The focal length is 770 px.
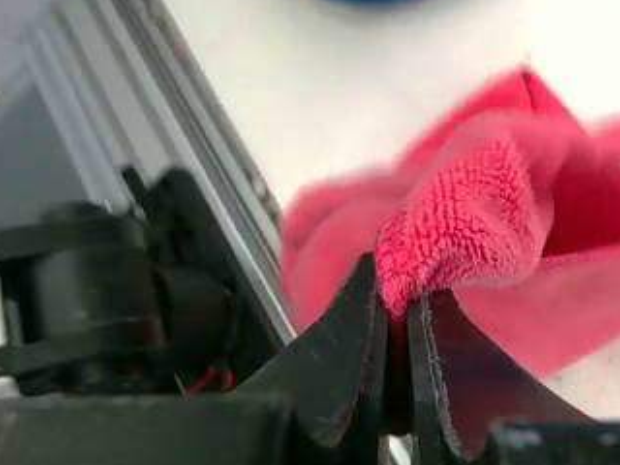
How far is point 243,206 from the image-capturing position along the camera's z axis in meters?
0.49

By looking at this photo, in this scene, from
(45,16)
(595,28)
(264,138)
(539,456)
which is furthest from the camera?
(45,16)

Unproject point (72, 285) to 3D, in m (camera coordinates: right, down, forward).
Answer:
(-0.105, 0.023, 0.359)

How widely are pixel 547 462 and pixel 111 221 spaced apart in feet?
1.19

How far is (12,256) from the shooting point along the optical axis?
35.8cm

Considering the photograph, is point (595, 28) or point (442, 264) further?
point (595, 28)

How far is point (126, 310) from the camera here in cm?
36.5

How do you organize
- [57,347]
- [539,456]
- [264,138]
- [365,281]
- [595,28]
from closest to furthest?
1. [539,456]
2. [365,281]
3. [57,347]
4. [595,28]
5. [264,138]

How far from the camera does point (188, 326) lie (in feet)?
1.39

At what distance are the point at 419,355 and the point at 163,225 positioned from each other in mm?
426

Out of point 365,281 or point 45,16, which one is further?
point 45,16

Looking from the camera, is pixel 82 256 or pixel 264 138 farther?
pixel 264 138

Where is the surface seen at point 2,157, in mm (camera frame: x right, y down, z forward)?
(-237, -59, 623)

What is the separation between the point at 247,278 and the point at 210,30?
172 millimetres

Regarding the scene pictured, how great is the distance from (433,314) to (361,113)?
1.138 ft

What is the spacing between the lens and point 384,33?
1.446 ft

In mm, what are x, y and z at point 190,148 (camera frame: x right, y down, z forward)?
(-76, -55, 507)

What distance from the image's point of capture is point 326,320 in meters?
0.11

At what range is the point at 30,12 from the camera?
0.61 metres

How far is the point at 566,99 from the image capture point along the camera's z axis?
0.38 metres

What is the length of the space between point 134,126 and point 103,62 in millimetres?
63

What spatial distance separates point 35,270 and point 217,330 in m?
0.12

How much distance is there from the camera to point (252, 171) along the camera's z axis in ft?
1.60
